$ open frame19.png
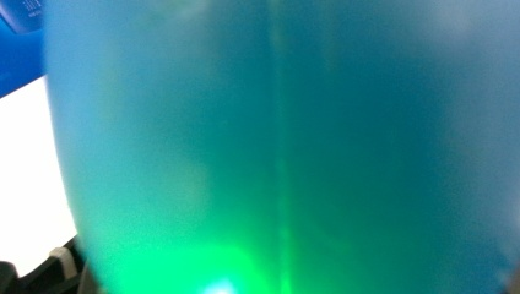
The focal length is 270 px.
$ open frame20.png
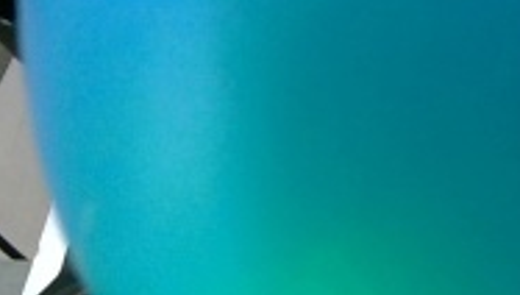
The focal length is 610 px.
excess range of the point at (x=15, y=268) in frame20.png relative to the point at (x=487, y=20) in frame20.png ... 41.5 cm
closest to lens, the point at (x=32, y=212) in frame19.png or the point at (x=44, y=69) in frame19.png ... the point at (x=32, y=212) in frame19.png
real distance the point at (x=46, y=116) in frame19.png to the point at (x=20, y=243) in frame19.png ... 13.6 cm
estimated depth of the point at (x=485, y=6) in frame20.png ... 4.5 cm
